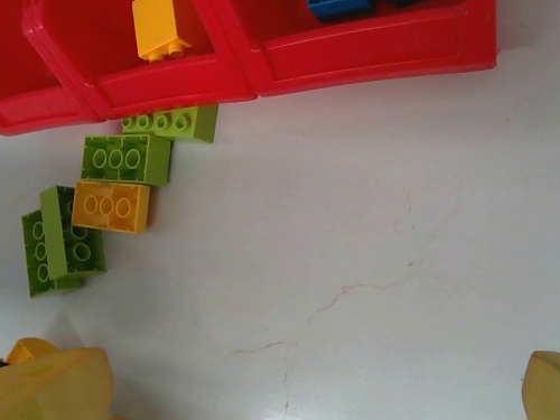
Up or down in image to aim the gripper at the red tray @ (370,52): Up
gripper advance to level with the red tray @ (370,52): 143mm
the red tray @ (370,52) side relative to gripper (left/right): Right
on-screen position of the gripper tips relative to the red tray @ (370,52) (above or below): Below
